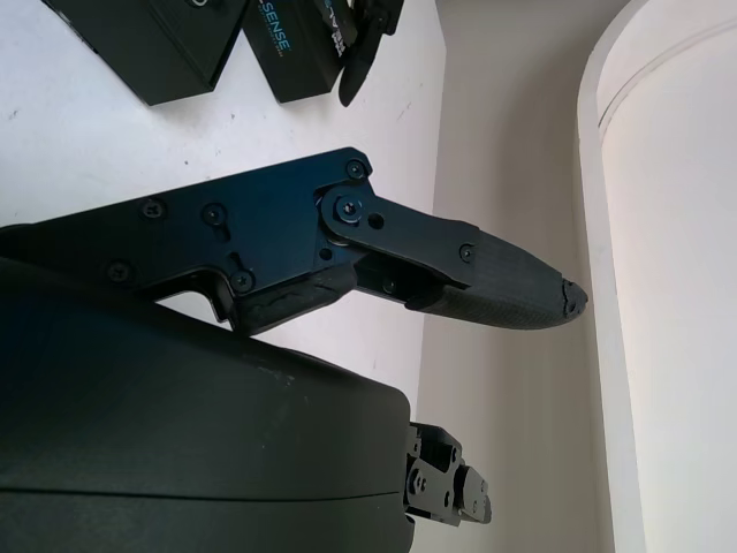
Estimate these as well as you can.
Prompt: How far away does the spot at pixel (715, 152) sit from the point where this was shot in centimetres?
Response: About 71.2 cm

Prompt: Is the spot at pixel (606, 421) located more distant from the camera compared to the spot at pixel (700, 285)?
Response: No

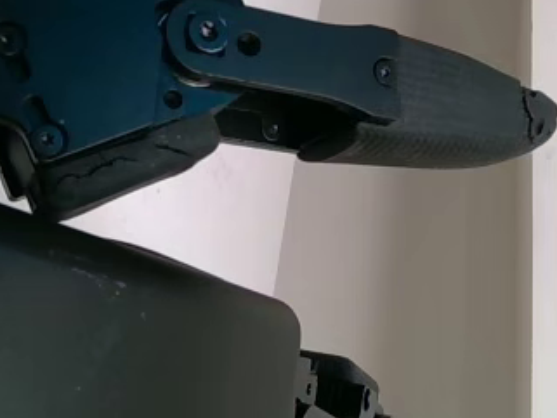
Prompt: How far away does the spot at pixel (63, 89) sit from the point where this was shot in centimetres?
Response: About 8.1 cm

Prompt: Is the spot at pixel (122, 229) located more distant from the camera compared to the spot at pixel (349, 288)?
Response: No

